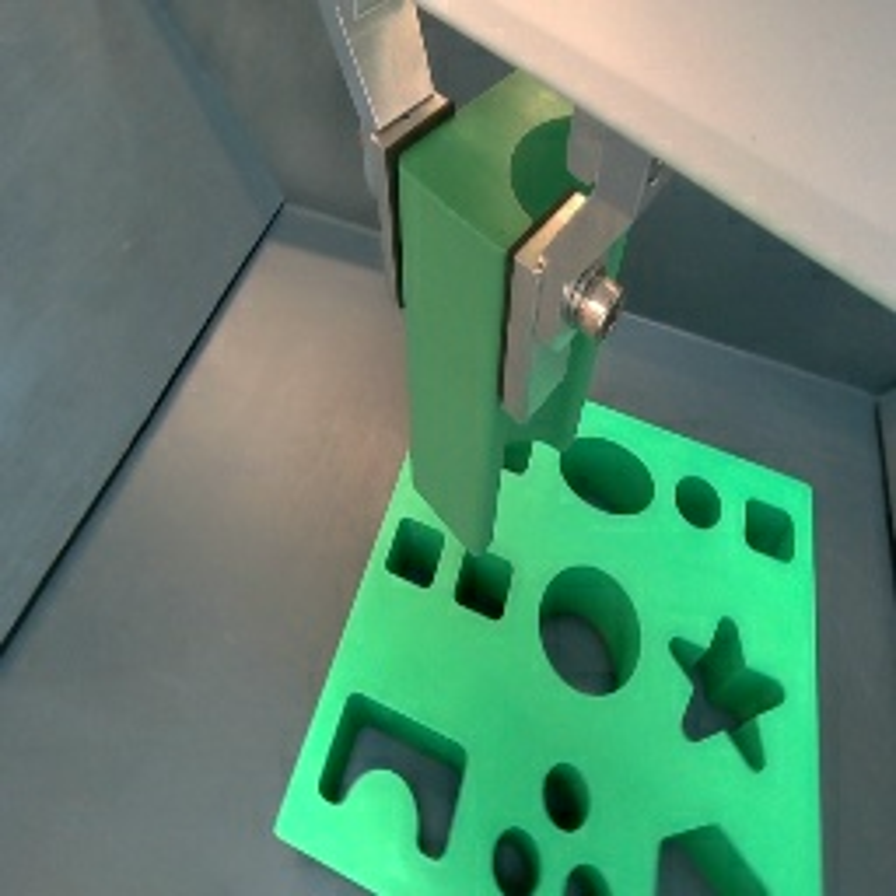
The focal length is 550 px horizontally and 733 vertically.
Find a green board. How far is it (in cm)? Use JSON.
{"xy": [554, 761], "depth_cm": 25.3}
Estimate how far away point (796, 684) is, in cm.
26.9
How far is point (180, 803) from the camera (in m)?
0.289
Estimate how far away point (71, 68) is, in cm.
39.4
